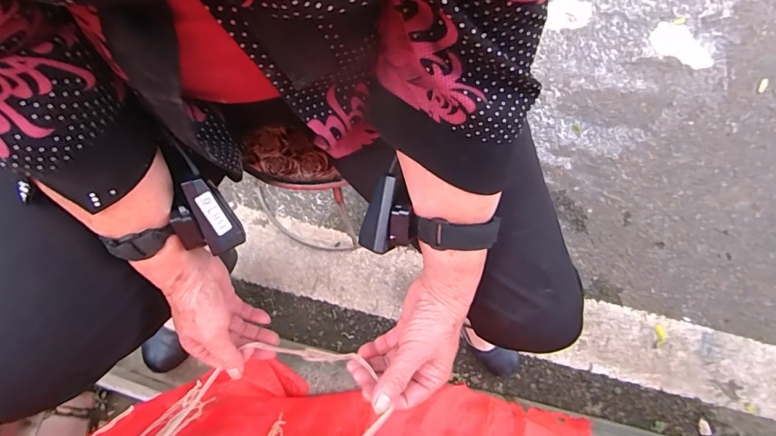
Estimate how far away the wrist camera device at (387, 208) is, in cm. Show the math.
Opposite edges: (385, 175), (383, 254)
Real size: about 6.8 cm
Size in the image = sqrt((385 - 383)^2 + (254 - 175)^2) = 79 px
Focal length: about 400 px
Depth = focal length * real size / size in the image = 400 * 6.8 / 79 = 34.4 cm
